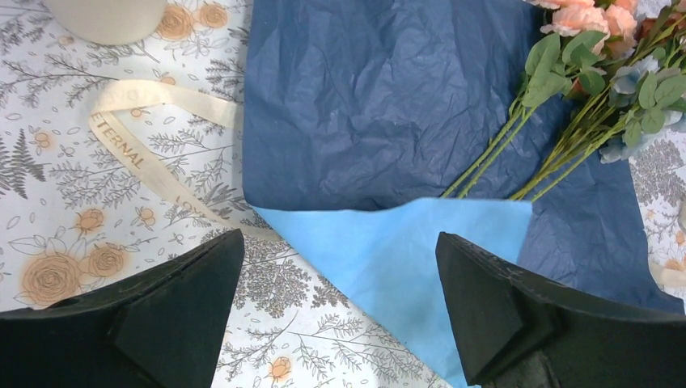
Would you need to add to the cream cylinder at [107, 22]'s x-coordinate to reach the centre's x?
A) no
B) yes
B) yes
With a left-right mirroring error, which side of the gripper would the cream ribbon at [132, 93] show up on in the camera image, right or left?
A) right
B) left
A) right
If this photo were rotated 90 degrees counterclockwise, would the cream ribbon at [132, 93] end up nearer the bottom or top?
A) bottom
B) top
A) bottom
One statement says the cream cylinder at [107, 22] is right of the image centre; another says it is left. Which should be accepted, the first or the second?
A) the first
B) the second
B) the second
